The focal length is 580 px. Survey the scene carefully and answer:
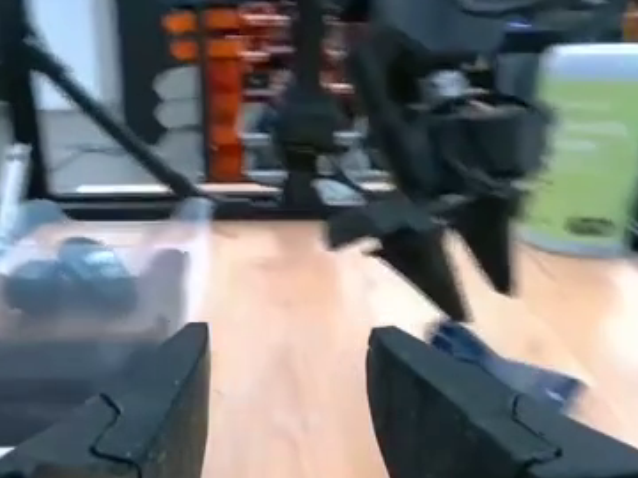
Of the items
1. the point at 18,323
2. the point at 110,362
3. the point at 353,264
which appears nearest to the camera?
the point at 110,362

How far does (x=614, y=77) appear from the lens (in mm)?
604

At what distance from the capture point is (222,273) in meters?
0.610

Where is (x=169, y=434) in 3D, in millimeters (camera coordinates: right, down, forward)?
(-18, 24, 67)

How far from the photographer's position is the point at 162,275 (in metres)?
0.451

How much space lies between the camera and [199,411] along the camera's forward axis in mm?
88

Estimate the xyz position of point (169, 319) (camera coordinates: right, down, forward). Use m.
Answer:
(-0.125, 0.067, 0.463)

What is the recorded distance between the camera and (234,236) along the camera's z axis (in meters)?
0.727

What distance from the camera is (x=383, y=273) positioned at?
61.7cm

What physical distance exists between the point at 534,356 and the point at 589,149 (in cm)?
26.6

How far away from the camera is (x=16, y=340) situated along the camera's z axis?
31.4cm

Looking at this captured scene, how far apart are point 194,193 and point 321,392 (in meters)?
0.445

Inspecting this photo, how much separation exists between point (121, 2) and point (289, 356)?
11.809 feet

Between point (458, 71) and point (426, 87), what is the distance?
3.9cm

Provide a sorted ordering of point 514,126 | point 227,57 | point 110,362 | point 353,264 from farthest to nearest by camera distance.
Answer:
point 227,57 → point 353,264 → point 514,126 → point 110,362

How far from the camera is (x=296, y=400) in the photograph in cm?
40.5

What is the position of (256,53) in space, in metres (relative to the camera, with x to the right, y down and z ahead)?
(-0.287, -0.822, 2.547)

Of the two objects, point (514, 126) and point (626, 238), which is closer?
point (514, 126)

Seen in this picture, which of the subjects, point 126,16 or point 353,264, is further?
point 126,16

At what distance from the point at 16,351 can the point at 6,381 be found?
0.077ft

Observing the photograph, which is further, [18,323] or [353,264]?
[353,264]

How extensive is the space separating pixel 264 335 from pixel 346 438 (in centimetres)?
14.2

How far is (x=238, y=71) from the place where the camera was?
257.5 cm
